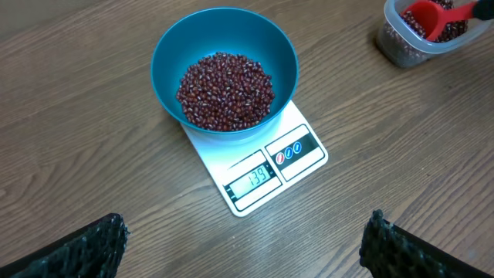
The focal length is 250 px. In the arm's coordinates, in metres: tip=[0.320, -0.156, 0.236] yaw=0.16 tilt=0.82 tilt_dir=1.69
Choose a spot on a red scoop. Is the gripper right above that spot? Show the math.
Red scoop: at (433, 16)
Spot straight below the gripper: (238, 232)
Offset right in the picture: about 0.273 m
Offset up in the picture: about 0.294 m
Picture right, in the arm's axes = (cos(yaw), sin(yaw)) = (cos(0.16), sin(0.16)) = (0.987, 0.159)
Picture up, in the arm's axes = (-sin(yaw), cos(yaw)) = (-0.159, 0.987)
Move = offset right * picture right + offset up * picture up = 0.273 * (0.987, 0.159) + 0.294 * (-0.159, 0.987) = (0.223, 0.334) m
Target = tip + move = (0.320, -0.156) + (0.223, 0.334) = (0.543, 0.178) m
Distance to move = sqrt(0.223^2 + 0.334^2) = 0.402 m
Lined up (within 0.02 m)? 0.402 >= 0.02, so no
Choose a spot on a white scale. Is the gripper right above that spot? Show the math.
White scale: at (258, 162)
Spot straight below the gripper: (238, 232)
Offset right in the picture: about 0.023 m
Offset up in the picture: about 0.087 m
Picture right, in the arm's axes = (cos(yaw), sin(yaw)) = (cos(0.16), sin(0.16)) = (0.987, 0.159)
Picture up, in the arm's axes = (-sin(yaw), cos(yaw)) = (-0.159, 0.987)
Move = offset right * picture right + offset up * picture up = 0.023 * (0.987, 0.159) + 0.087 * (-0.159, 0.987) = (0.009, 0.090) m
Target = tip + move = (0.320, -0.156) + (0.009, 0.090) = (0.329, -0.066) m
Distance to move = sqrt(0.009^2 + 0.090^2) = 0.090 m
Lined up (within 0.02 m)? 0.090 >= 0.02, so no
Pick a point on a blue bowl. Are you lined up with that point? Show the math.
Blue bowl: at (230, 30)
Spot straight below the gripper: (238, 232)
Offset right in the picture: about -0.018 m
Offset up in the picture: about 0.252 m
Picture right, in the arm's axes = (cos(yaw), sin(yaw)) = (cos(0.16), sin(0.16)) = (0.987, 0.159)
Picture up, in the arm's axes = (-sin(yaw), cos(yaw)) = (-0.159, 0.987)
Move = offset right * picture right + offset up * picture up = -0.018 * (0.987, 0.159) + 0.252 * (-0.159, 0.987) = (-0.058, 0.246) m
Target = tip + move = (0.320, -0.156) + (-0.058, 0.246) = (0.262, 0.090) m
Distance to move = sqrt((-0.058)^2 + 0.246^2) = 0.253 m
Lined up (within 0.02 m)? 0.253 >= 0.02, so no
